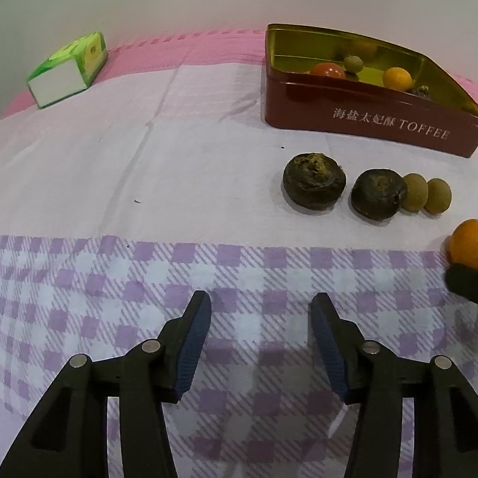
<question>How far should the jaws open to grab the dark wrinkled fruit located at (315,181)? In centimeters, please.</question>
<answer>3.7 cm</answer>
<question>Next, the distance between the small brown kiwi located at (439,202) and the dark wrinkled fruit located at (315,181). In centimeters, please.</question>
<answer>9.5 cm</answer>
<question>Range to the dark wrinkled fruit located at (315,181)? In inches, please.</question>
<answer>5.5 in</answer>
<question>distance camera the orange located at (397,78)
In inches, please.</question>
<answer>8.9 in</answer>
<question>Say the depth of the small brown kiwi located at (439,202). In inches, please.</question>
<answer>5.7 in</answer>
